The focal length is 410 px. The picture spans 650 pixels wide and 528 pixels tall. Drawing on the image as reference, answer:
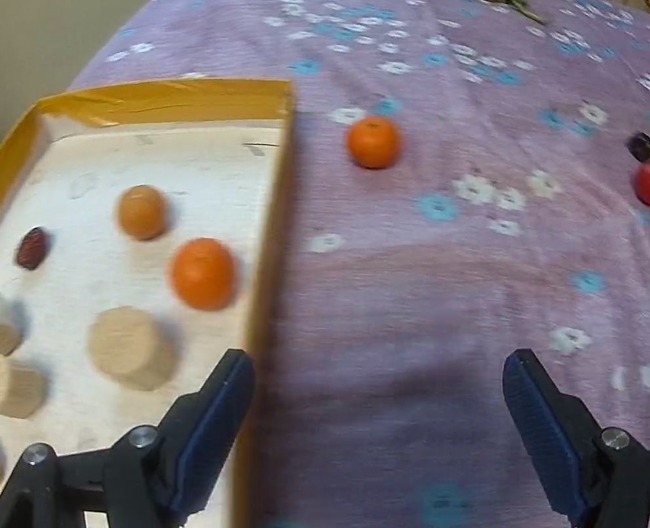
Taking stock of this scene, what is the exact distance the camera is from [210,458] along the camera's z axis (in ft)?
0.269

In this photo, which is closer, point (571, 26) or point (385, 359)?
point (385, 359)

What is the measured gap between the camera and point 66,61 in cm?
118.2

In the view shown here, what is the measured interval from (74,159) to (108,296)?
5.56 inches

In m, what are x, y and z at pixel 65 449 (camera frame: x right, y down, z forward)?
(-0.134, 0.094, 0.159)

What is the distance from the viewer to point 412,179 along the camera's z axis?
246 millimetres

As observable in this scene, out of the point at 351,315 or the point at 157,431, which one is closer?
the point at 157,431

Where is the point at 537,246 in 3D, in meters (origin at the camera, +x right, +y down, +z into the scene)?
(0.123, -0.009, 0.213)

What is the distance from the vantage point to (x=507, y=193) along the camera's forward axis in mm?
236

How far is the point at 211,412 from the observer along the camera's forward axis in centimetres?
8.8

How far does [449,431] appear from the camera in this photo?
16.4 cm

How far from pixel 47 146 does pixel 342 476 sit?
0.335 m

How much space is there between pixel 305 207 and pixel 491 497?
18.5 cm

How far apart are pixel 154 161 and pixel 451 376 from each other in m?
0.236

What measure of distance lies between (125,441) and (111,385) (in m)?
0.126

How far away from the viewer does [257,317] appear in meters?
0.168

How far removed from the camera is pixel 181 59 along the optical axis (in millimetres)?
358

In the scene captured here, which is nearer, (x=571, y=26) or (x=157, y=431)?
(x=157, y=431)

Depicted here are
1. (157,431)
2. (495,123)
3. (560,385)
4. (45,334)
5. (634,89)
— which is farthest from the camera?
(634,89)

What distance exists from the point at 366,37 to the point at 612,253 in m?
0.306

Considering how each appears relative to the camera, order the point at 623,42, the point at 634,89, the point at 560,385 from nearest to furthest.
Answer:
the point at 560,385 → the point at 634,89 → the point at 623,42

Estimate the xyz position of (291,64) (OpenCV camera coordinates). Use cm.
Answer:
(-3.5, -17.9, 33.6)

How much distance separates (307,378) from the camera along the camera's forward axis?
0.600ft
